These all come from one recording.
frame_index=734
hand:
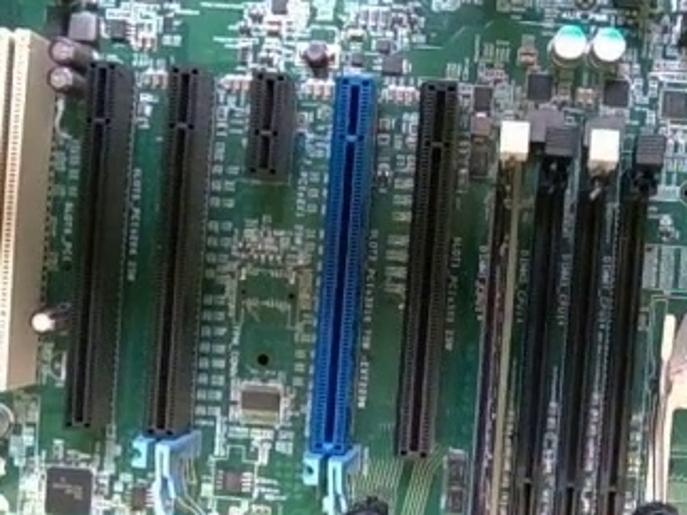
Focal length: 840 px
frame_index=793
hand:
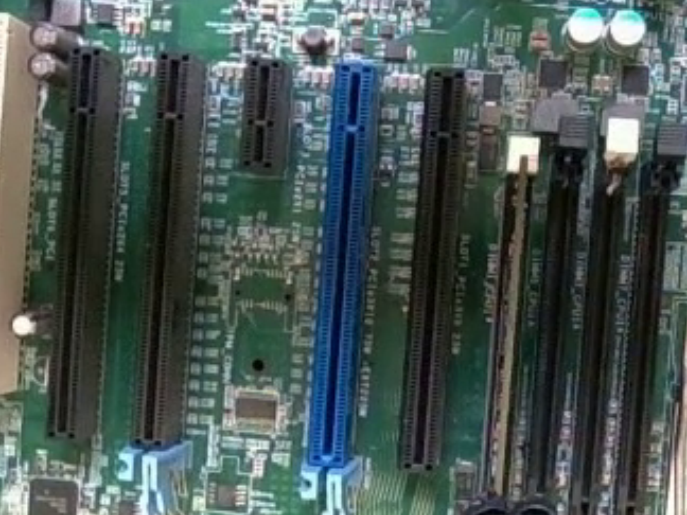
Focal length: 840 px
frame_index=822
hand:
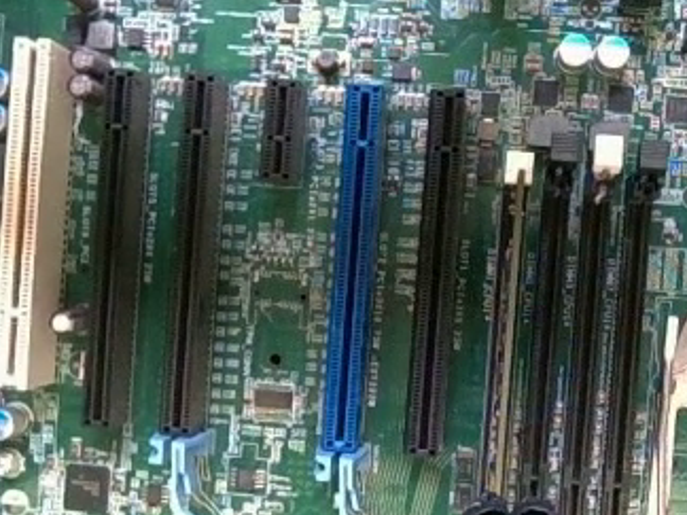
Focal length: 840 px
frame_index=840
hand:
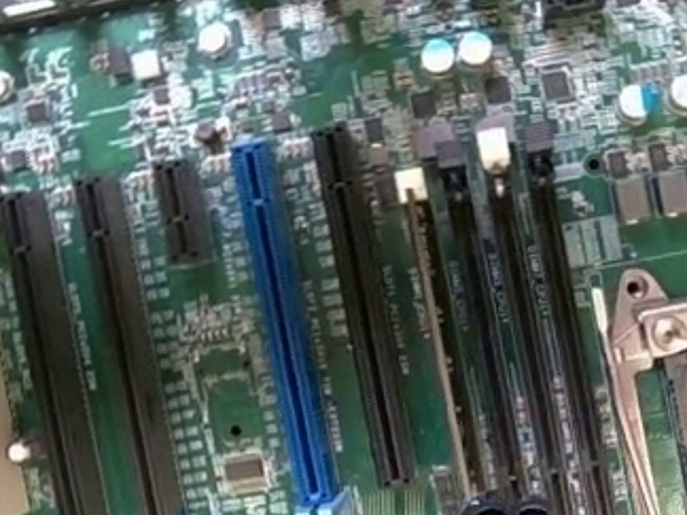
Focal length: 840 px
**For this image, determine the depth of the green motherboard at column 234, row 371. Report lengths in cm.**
21.8 cm

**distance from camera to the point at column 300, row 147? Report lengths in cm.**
21.7 cm

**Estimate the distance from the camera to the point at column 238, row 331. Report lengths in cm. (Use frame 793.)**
19.9 cm

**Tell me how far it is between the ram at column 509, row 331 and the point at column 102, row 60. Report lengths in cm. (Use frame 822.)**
12.3 cm

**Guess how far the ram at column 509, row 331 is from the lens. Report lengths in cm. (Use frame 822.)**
20.4 cm

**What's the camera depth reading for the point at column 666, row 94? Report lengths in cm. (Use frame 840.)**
19.8 cm

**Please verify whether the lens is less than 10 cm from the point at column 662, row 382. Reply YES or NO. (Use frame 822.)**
NO

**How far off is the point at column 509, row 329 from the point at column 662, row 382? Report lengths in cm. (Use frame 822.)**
4.0 cm

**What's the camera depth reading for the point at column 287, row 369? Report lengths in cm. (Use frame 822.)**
21.6 cm

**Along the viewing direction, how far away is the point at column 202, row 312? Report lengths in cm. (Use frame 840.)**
22.0 cm

